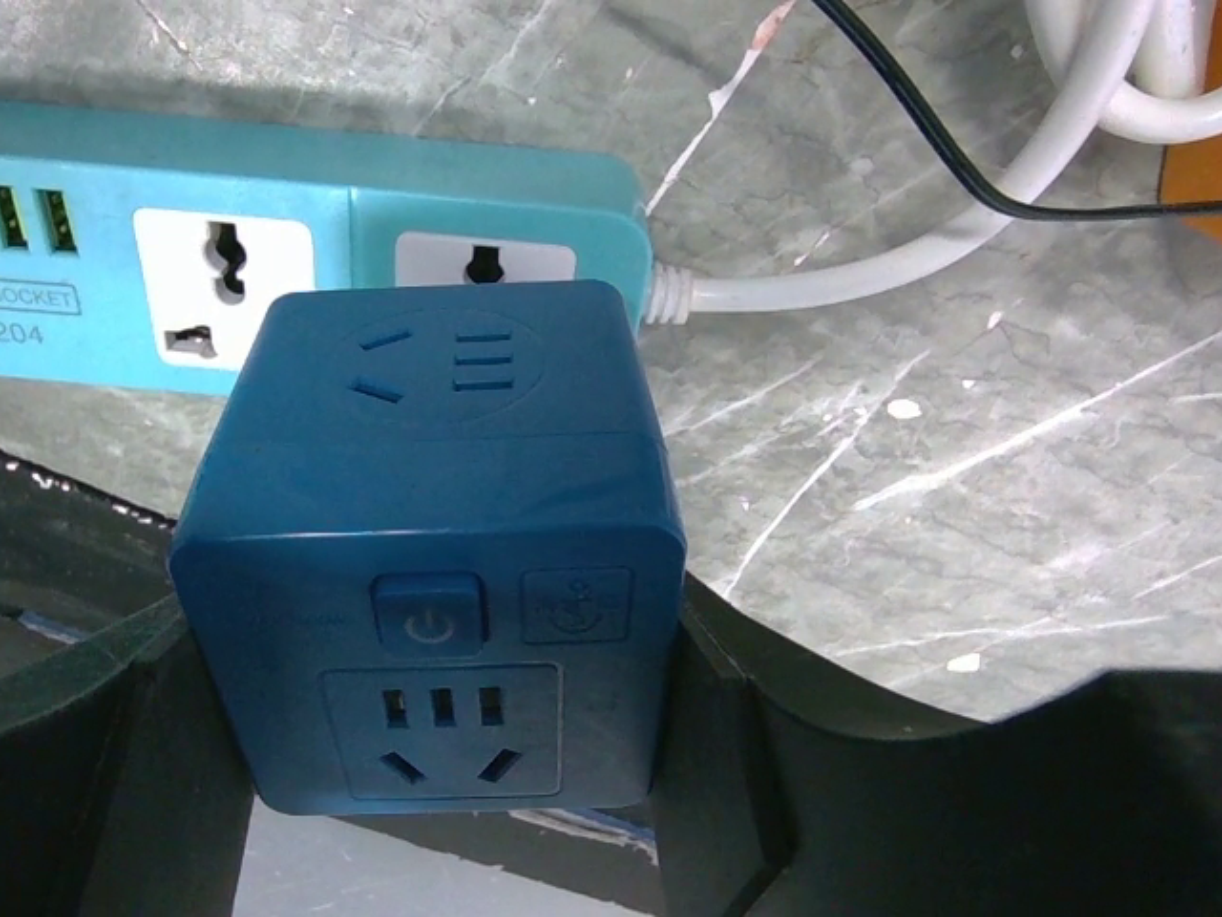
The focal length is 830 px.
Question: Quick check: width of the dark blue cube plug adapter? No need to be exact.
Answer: about 6 cm

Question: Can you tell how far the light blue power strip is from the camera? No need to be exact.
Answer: about 16 cm

